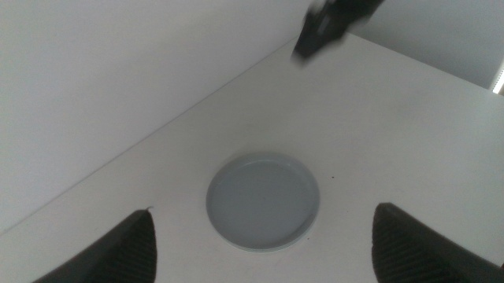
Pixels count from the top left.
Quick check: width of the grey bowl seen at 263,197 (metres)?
0.188 m.
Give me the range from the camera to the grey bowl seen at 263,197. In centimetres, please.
60.7 cm.
